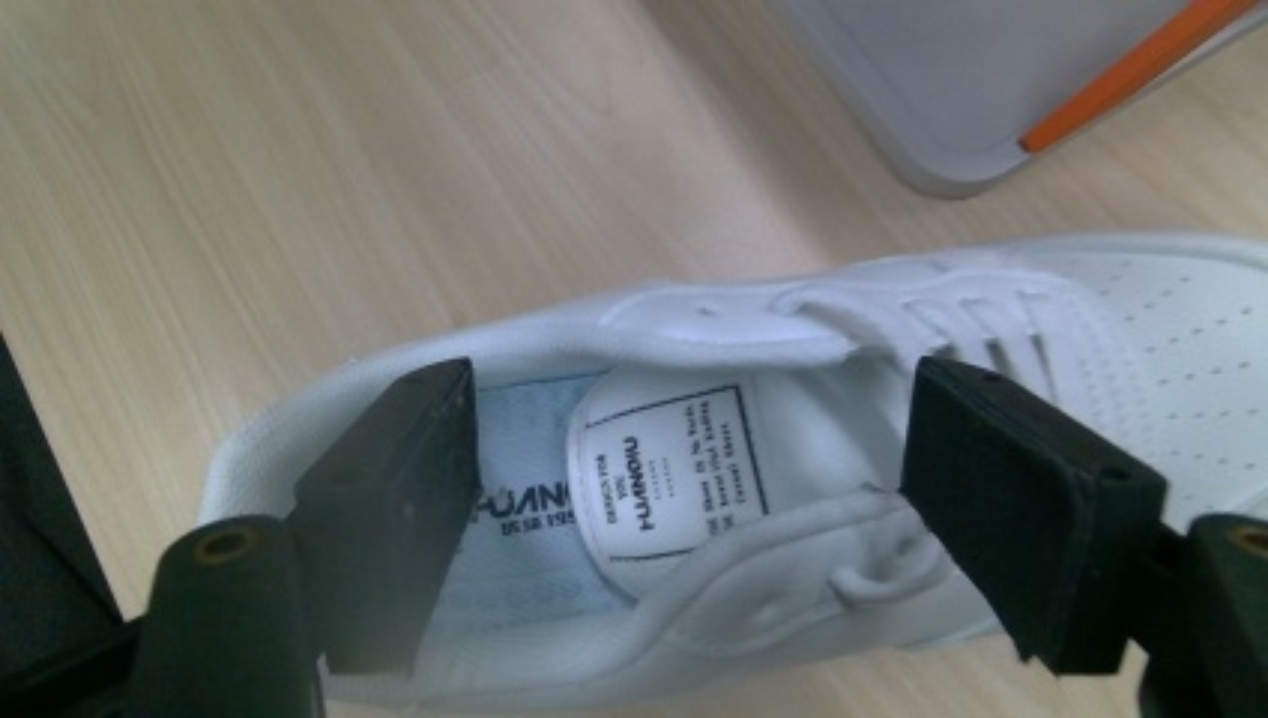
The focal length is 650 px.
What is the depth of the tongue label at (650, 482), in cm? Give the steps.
True span ~ 4.0 cm
Edges: (585, 497), (751, 460)
Apparent span = sqrt((751 - 585)**2 + (497 - 460)**2) = 170 px
Distance from the camera = focal length * true span / apparent span = 650 * 4.0 / 170 = 15.3 cm
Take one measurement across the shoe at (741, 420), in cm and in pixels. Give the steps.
True span ~ 7.2 cm
Edges: (715, 286), (788, 662)
Apparent span = sqrt((788 - 715)**2 + (662 - 286)**2) = 383 px
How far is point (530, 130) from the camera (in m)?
0.24
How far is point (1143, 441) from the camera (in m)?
0.14
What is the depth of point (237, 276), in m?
0.24
